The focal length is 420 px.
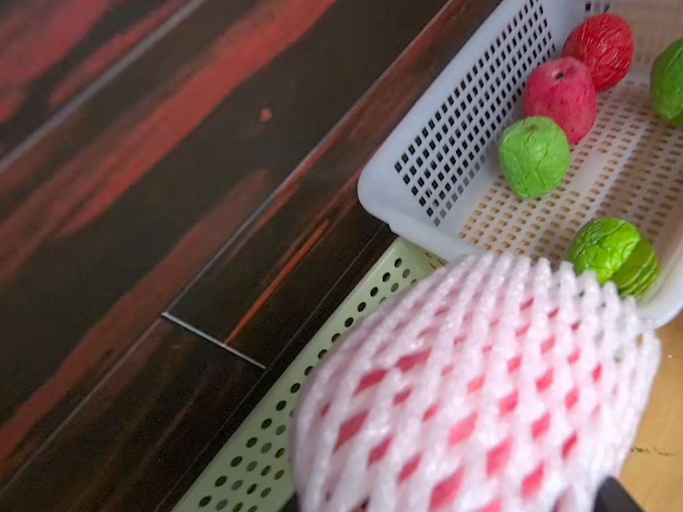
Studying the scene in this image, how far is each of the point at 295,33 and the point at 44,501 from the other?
0.308 m

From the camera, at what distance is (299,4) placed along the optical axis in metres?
0.277

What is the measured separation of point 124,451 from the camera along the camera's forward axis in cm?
33.0

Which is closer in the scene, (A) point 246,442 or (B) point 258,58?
(B) point 258,58

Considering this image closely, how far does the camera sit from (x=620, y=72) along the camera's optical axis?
37.0cm

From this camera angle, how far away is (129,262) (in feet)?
0.924

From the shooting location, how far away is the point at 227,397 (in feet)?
1.199

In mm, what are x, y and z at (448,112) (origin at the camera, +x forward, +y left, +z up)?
(380, -101, 124)

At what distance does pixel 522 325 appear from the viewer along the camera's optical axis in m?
0.077

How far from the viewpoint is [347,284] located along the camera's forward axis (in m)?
0.402

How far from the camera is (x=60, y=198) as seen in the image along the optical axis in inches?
9.85

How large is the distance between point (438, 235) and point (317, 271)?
0.121 metres

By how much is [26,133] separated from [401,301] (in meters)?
0.214

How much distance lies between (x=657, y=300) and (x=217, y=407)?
322 millimetres

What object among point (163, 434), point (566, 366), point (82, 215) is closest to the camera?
point (566, 366)

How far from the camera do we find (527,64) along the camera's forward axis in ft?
1.360

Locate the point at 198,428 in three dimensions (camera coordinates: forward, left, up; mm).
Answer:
(360, 102, -123)

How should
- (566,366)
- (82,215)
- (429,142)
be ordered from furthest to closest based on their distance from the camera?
(429,142), (82,215), (566,366)

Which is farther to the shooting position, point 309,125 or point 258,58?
point 309,125

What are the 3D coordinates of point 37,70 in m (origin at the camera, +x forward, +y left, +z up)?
(0.226, 0.126, 0.076)

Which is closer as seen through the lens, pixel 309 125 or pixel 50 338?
pixel 50 338

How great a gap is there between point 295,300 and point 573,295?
304 millimetres

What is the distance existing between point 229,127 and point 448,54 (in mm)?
209
